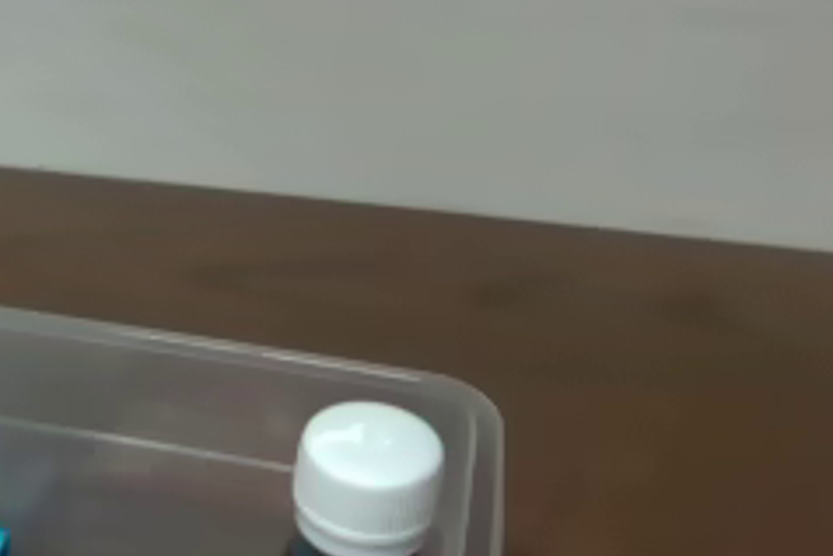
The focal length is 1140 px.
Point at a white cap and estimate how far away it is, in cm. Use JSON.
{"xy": [369, 470], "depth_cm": 22.4}
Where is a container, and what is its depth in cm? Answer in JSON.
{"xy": [96, 435], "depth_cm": 32.5}
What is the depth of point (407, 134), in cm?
58.8
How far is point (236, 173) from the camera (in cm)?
61.7
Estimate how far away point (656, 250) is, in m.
0.577
